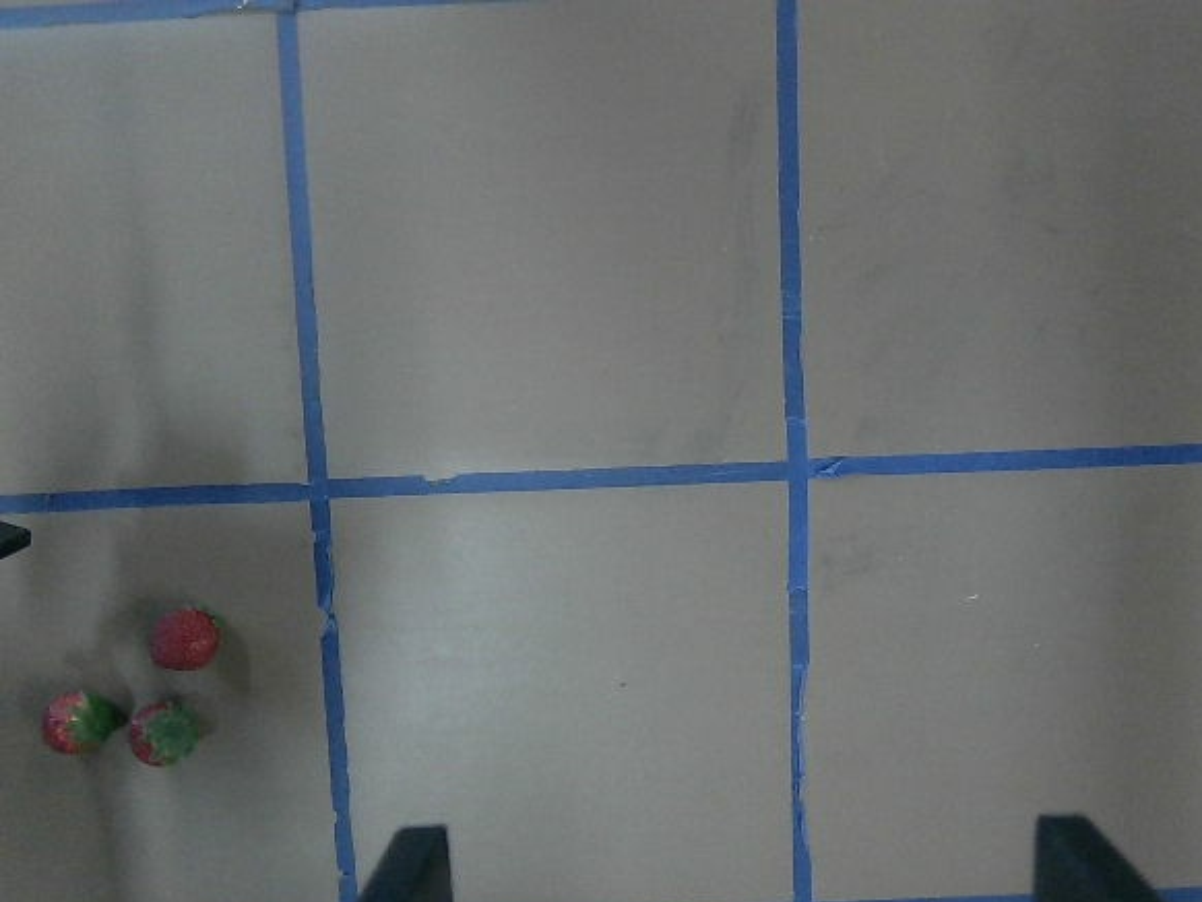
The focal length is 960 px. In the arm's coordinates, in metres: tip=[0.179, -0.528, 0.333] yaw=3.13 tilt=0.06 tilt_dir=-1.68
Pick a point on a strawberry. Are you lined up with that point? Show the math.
Strawberry: pixel (79, 721)
Where the gripper would land: (691, 580)
Error right in the image ~ -0.306 m
Error up in the image ~ -0.061 m
Image right, in the arm's axes = (cos(yaw), sin(yaw)) = (cos(3.13), sin(3.13)) = (-1.000, 0.012)
Image up, in the arm's axes = (-sin(yaw), cos(yaw)) = (-0.012, -1.000)
Move = error right * image right + error up * image up = -0.306 * (-1.000, 0.012) + (-0.061) * (-0.012, -1.000) = (0.307, 0.057) m
Goal = tip + move = (0.179, -0.528) + (0.307, 0.057) = (0.486, -0.471) m
Distance to move = sqrt(0.307**2 + 0.057**2) = 0.312 m
Lined up (within 0.02 m)? 0.312 >= 0.02, so no
